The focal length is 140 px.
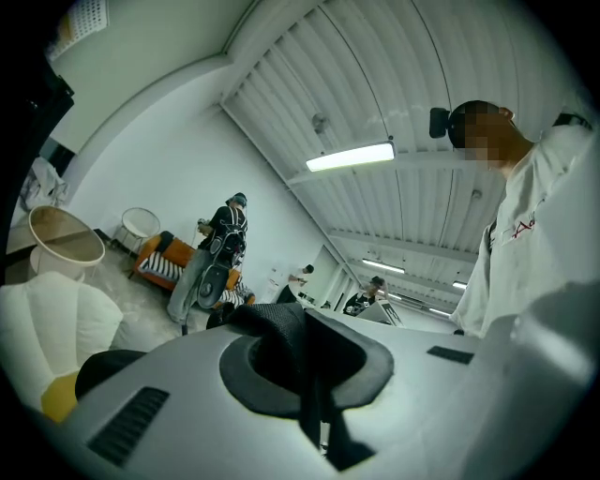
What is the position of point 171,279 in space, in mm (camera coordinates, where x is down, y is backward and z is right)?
(480, -1271, -1514)

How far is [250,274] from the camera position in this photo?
271.5 cm

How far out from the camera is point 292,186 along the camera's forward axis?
2.95 metres

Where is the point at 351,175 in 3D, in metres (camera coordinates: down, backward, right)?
(-1.031, -2.125, 0.817)

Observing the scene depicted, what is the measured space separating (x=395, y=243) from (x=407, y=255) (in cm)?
68.0

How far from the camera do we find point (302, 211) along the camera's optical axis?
347.2cm

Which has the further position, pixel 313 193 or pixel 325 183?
pixel 313 193

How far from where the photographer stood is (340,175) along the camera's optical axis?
224.4 centimetres

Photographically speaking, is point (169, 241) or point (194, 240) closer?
point (169, 241)

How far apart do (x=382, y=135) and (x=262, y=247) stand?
2729 millimetres

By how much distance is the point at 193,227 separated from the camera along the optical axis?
1.94 metres

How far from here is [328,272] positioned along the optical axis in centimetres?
485.4

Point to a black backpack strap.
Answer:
(278,331)

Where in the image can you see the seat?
(47,319)

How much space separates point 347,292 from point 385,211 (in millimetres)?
4407

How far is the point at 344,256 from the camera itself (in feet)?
16.13

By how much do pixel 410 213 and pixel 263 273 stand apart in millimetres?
3017

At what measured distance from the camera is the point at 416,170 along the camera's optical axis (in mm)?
1403
